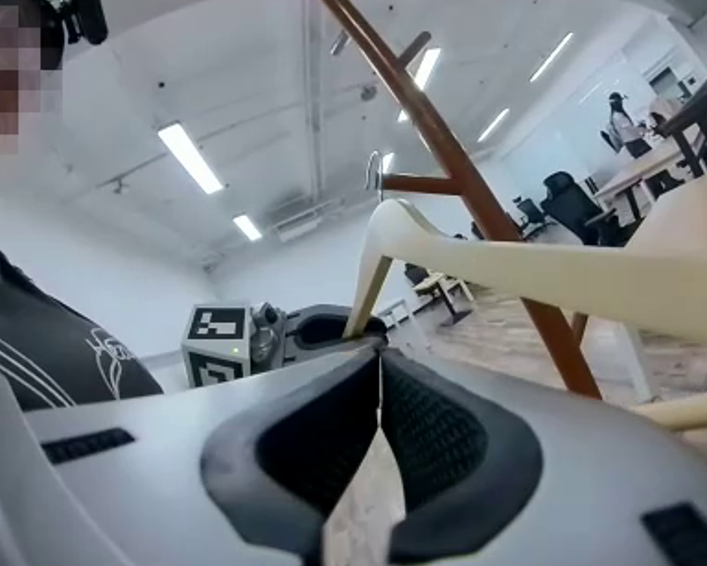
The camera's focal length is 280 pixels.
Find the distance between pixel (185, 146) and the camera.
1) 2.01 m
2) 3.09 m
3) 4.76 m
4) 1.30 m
1)
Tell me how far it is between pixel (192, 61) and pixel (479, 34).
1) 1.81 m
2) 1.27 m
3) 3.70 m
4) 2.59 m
3)
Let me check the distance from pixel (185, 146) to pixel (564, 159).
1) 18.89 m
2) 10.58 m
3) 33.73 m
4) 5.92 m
4)
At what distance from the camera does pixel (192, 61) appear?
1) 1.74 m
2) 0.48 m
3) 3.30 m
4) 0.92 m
1)
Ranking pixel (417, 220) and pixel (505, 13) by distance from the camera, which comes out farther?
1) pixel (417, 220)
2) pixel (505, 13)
2)
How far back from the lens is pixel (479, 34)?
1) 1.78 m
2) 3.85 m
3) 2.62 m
3)
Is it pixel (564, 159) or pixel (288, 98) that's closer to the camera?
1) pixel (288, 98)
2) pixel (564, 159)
1)
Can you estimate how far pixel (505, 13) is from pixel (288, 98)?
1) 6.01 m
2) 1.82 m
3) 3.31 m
3)
